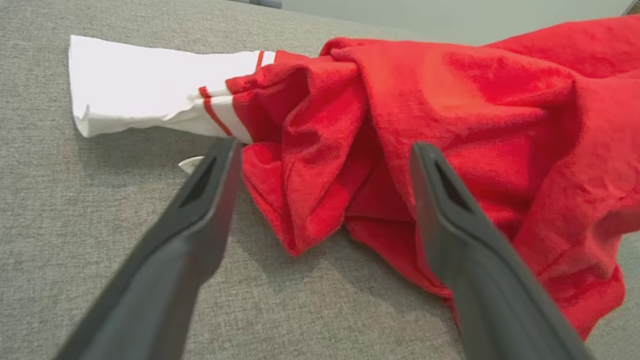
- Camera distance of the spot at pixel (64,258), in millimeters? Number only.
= 170
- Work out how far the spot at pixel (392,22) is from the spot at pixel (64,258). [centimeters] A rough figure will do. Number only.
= 75
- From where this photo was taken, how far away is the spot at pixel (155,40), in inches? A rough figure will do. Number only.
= 11
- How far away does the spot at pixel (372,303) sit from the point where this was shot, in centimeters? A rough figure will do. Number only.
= 21
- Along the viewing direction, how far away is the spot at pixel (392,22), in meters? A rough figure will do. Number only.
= 0.80
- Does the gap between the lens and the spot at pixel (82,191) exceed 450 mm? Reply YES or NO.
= NO
